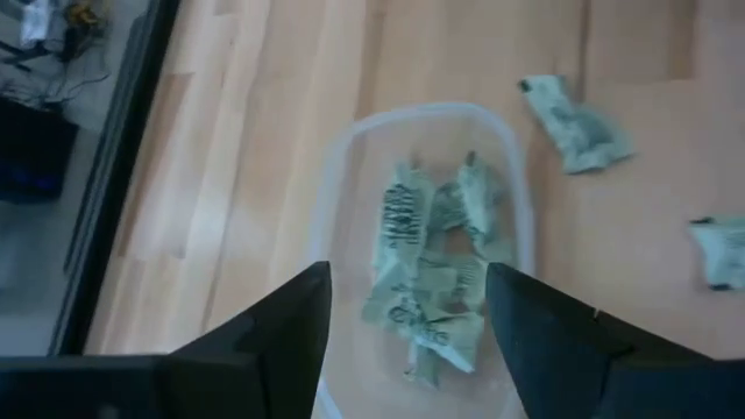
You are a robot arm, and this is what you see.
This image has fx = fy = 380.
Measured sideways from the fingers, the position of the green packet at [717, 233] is 12.3 cm to the right.
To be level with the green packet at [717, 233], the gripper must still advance 3.8 cm.
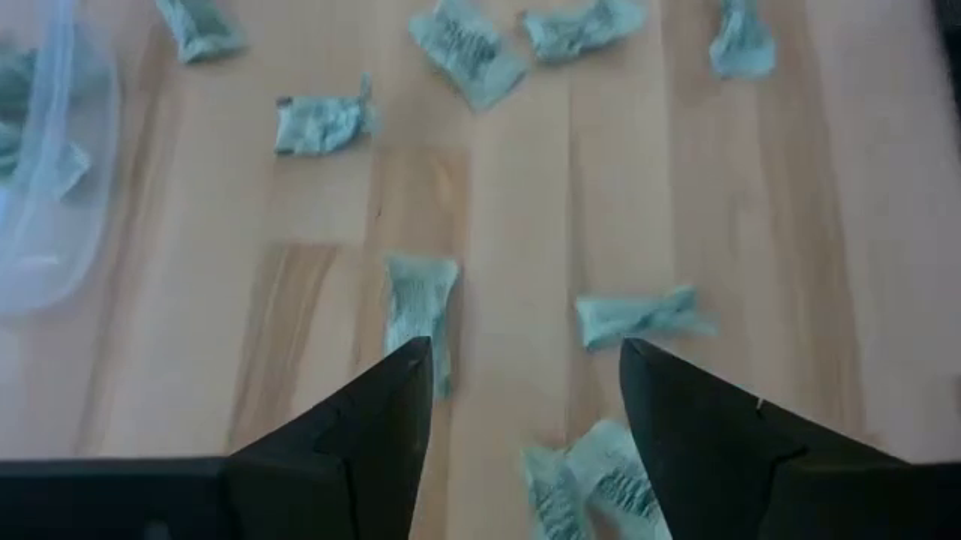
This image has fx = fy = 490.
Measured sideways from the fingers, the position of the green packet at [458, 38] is 2.3 cm to the left.
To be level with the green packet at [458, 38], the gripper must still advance 15.1 cm.
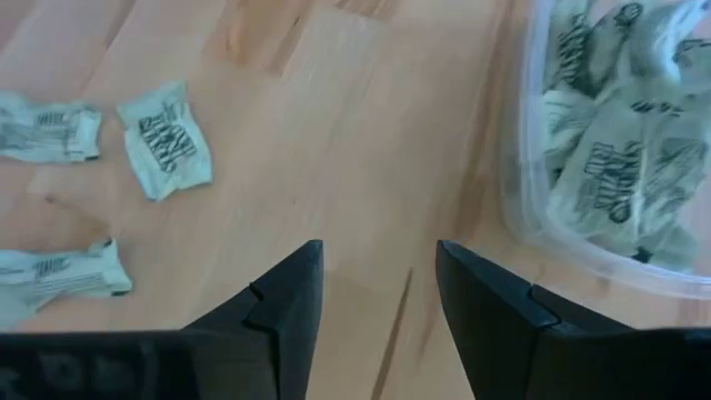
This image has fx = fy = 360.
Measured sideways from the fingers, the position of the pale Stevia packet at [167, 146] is 9.4 cm to the left.
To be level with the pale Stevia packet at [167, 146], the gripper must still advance 6.4 cm.
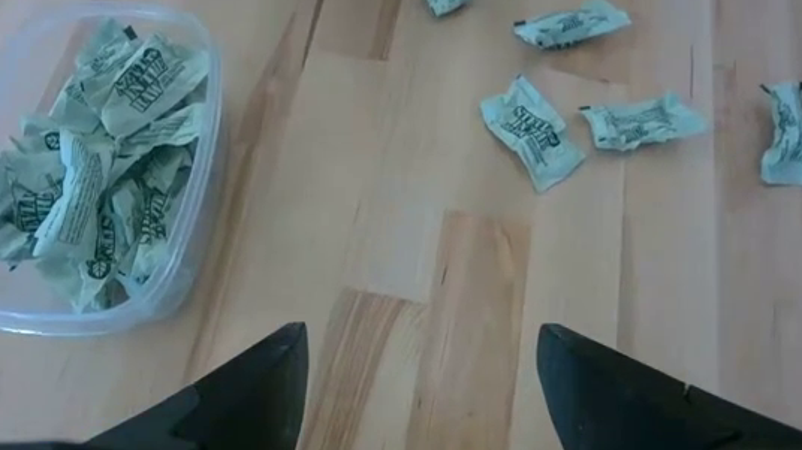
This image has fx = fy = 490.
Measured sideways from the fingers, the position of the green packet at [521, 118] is 6.1 cm to the right.
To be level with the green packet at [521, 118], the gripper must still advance 16.2 cm.
